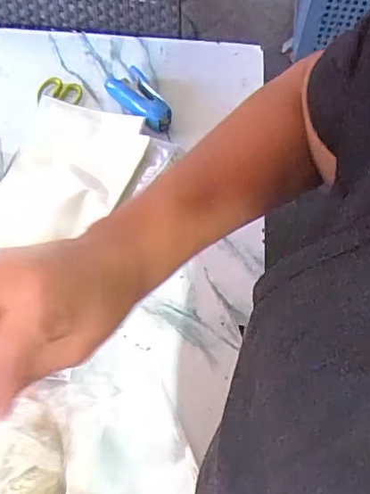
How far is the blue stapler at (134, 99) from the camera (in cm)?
73.1
